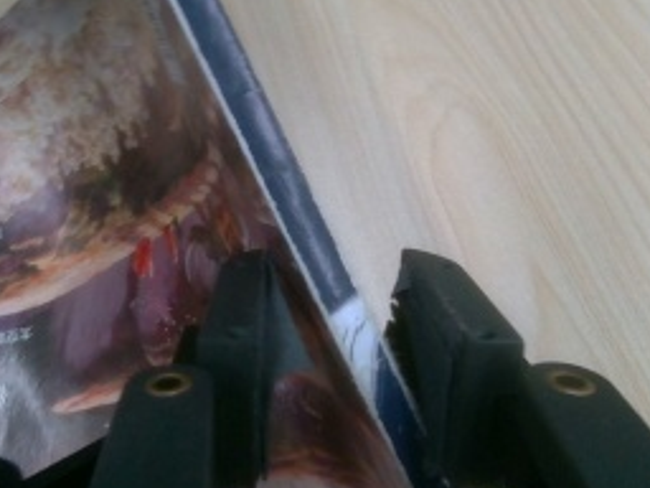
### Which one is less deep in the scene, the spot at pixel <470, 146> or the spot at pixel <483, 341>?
spot at pixel <483, 341>

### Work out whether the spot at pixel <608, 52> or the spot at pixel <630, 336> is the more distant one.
spot at pixel <608, 52>

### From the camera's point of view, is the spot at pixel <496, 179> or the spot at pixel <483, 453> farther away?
spot at pixel <496, 179>

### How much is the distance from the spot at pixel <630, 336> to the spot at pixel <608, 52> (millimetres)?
123

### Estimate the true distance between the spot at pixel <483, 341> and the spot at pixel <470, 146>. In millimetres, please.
150

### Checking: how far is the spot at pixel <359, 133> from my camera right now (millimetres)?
208

